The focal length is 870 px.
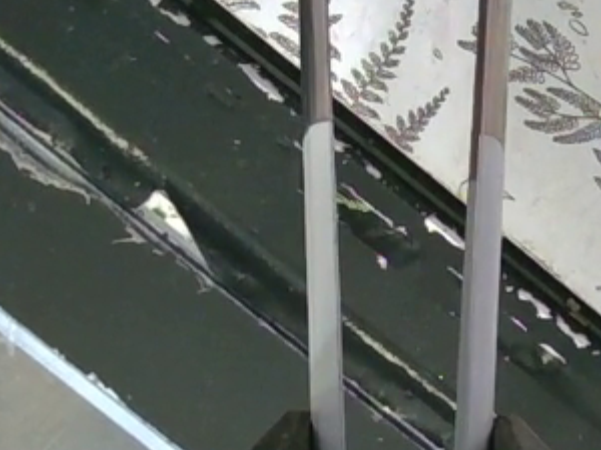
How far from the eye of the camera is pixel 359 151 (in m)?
0.26

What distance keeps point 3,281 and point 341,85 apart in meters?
0.14

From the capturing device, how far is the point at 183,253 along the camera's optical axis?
28.5 centimetres

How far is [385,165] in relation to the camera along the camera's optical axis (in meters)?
0.26

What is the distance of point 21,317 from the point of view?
0.31 meters

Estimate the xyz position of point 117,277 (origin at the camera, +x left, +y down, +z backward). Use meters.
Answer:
(0.059, 0.018, -0.291)

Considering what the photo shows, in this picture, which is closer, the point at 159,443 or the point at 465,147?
the point at 465,147

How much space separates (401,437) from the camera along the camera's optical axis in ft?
0.90

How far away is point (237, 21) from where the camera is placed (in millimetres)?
266

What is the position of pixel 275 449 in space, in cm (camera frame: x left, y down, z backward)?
(0.3, 3.1, -12.0)

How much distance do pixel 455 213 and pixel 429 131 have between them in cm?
2.5

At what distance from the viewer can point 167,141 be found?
0.921ft

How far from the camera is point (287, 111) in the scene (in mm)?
266

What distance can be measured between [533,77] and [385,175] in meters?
0.05

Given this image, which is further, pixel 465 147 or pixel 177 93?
pixel 177 93

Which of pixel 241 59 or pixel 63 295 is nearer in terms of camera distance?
pixel 241 59

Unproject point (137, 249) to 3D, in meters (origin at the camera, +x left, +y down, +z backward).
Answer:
(0.051, 0.008, -0.287)

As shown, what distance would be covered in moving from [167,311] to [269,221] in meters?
0.05

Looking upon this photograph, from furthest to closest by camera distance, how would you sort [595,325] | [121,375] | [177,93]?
[121,375] > [177,93] > [595,325]

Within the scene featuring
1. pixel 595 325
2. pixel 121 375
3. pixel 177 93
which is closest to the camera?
pixel 595 325

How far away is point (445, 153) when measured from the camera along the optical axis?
0.835 feet

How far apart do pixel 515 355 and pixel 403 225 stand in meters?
0.05
